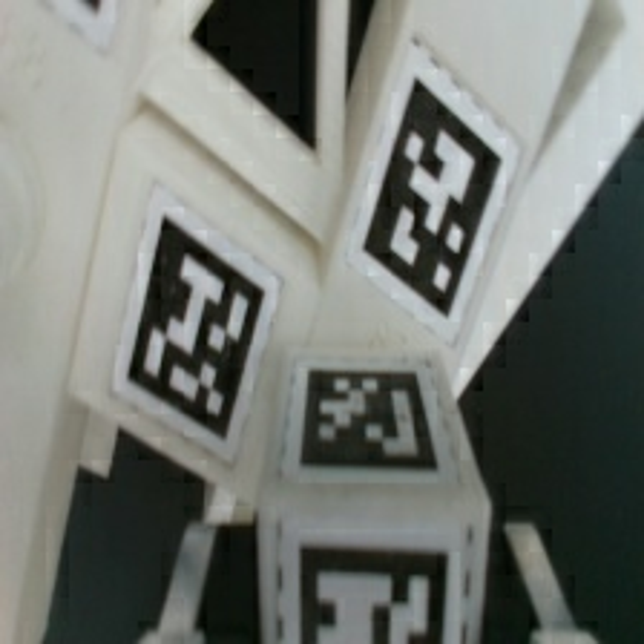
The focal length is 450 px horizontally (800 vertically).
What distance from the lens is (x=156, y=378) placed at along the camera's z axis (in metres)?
0.095

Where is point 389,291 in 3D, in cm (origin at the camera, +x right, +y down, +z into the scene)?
(1.1, -0.3, 8.3)

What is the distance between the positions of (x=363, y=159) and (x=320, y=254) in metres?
0.014

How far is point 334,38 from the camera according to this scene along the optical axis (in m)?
0.093

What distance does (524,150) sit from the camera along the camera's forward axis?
92 millimetres

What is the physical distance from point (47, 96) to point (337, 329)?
2.28 inches

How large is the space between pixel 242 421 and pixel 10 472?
4.9 centimetres

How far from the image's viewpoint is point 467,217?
91 mm

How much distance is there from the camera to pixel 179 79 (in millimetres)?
83

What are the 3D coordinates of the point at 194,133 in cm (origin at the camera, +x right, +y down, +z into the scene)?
(-2.3, -1.8, 8.1)

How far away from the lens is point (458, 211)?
0.090 meters

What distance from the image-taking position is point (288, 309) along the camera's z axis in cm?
8.2

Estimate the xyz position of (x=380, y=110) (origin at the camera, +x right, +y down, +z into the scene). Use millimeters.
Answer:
(10, -22, 84)

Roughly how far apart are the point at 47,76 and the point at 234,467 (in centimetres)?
5.6

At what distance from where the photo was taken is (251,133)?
79 mm

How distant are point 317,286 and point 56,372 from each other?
5.5 cm

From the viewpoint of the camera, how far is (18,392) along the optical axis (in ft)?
0.301
